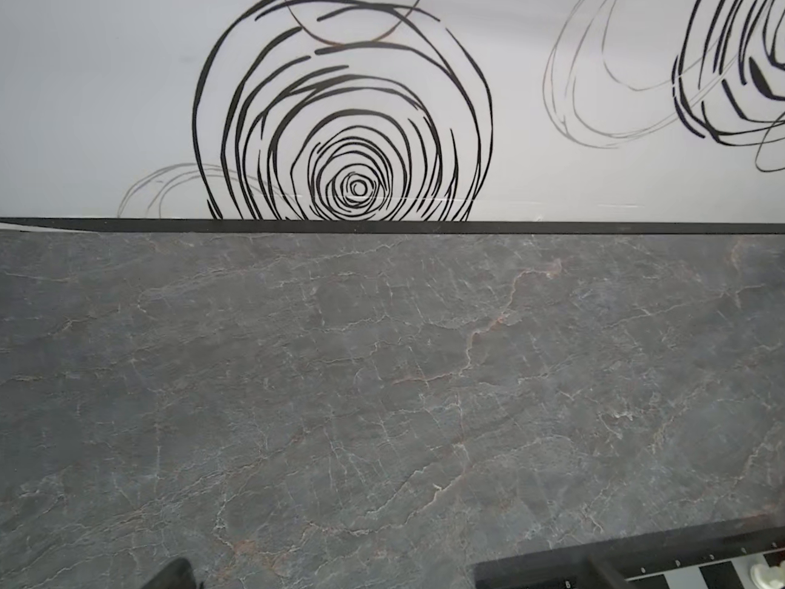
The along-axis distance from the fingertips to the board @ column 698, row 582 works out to 13.3 cm.
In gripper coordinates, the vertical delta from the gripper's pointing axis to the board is 19.7 cm down.
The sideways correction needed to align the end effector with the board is 23.4 cm to the right.
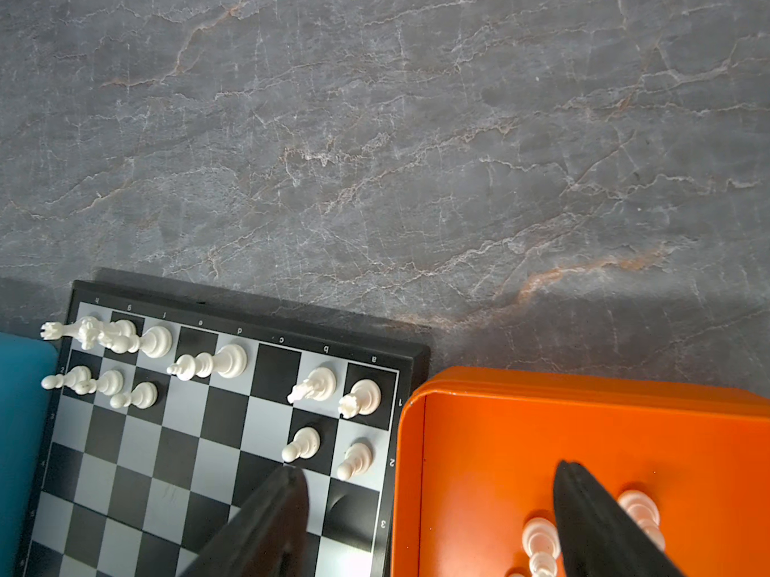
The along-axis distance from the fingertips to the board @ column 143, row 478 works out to 10.8 cm.
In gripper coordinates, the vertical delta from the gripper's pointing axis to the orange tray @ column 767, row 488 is 8.7 cm down.
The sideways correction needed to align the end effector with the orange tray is 16.7 cm to the right.
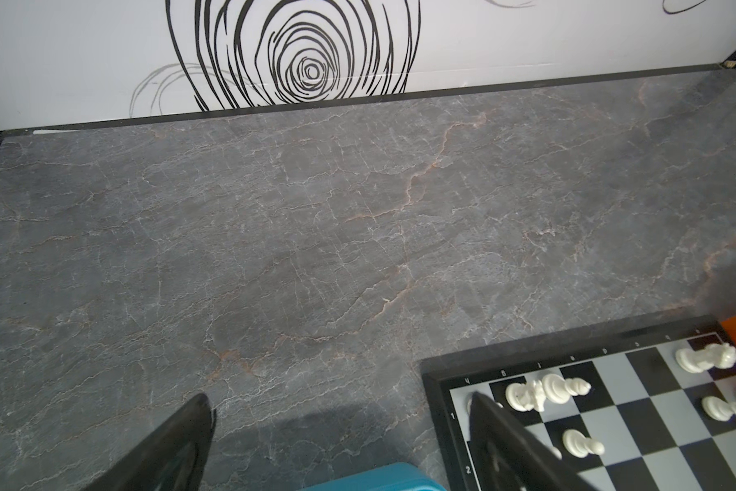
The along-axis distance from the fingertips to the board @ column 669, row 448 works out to 5.7 cm.
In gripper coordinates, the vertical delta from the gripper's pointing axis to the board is 12.9 cm down.
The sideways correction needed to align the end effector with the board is 24.6 cm to the right.
